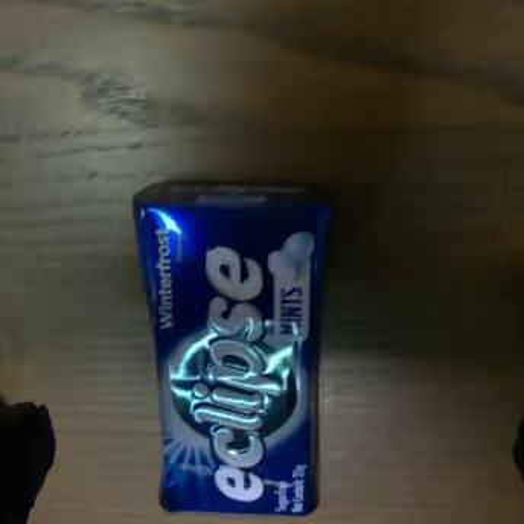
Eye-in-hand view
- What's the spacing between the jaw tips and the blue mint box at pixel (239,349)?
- 1.6 cm
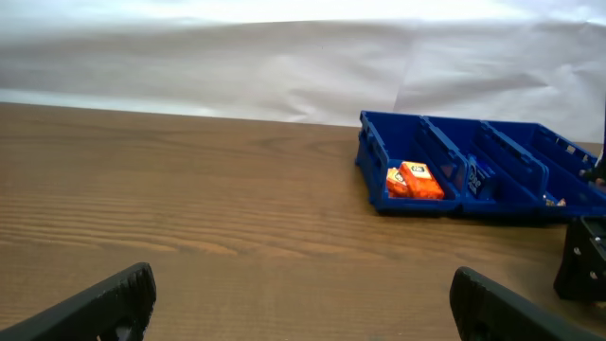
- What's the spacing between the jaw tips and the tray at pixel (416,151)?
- 42.0 cm
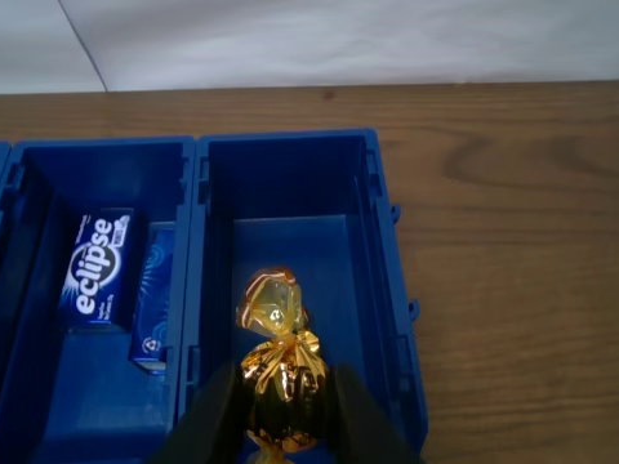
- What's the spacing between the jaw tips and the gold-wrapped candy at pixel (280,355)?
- 0.8 cm
